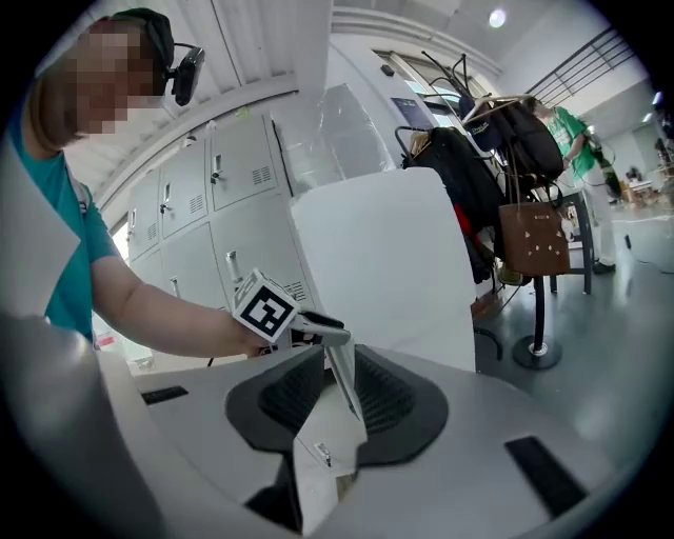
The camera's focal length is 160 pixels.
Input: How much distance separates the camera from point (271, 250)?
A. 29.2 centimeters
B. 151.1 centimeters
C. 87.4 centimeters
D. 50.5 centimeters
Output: D. 50.5 centimeters
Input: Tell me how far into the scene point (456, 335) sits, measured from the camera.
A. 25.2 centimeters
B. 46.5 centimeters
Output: B. 46.5 centimeters
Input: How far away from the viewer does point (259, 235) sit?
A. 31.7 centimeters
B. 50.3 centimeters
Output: B. 50.3 centimeters
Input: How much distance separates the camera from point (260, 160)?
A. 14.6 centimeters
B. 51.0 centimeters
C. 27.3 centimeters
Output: B. 51.0 centimeters
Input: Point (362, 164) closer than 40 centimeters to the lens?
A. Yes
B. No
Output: B. No
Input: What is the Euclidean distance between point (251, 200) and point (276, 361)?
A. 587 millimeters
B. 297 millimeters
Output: A. 587 millimeters
